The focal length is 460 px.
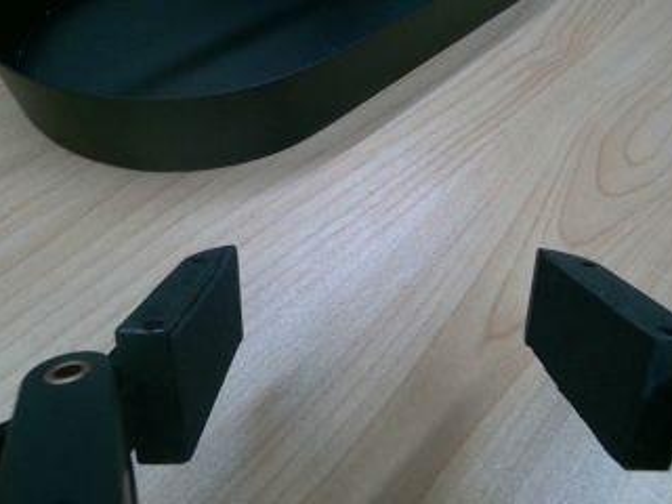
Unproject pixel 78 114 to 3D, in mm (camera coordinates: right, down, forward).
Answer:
(-81, -43, 143)

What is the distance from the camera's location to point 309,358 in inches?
4.89

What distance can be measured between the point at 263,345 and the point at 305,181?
0.061 metres

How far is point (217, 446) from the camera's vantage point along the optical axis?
11.1cm

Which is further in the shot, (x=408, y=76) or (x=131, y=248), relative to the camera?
(x=408, y=76)

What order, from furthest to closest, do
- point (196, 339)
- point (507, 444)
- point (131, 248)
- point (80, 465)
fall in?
point (131, 248) → point (507, 444) → point (196, 339) → point (80, 465)

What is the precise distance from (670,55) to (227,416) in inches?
9.63

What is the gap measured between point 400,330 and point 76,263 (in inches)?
3.91

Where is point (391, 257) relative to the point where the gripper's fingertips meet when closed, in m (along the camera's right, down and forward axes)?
(0.007, -0.006, 0.030)

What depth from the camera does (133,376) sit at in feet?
0.224

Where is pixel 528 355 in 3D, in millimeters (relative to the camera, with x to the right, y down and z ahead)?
(54, 29, 126)

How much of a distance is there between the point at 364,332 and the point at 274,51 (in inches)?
5.26

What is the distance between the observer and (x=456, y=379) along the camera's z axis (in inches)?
4.80

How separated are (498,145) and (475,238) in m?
0.046

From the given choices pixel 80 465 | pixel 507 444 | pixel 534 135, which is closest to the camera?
pixel 80 465

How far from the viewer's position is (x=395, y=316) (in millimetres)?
132

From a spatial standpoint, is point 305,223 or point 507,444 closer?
point 507,444

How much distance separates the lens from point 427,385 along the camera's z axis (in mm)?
121

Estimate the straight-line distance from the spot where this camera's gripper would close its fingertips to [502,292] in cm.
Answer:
4.6

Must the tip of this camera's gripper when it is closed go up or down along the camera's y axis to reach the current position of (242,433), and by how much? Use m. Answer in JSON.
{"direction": "down", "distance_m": 0.038}

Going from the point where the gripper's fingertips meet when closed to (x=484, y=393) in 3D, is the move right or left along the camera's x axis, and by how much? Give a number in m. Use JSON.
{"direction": "right", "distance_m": 0.028}

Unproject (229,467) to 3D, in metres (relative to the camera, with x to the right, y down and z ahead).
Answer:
(-0.025, 0.051, 0.109)

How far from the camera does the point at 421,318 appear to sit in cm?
13.2

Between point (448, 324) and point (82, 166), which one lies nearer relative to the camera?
point (448, 324)

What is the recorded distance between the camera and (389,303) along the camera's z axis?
134 millimetres

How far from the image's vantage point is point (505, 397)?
119 millimetres

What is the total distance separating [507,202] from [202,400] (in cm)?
12.1
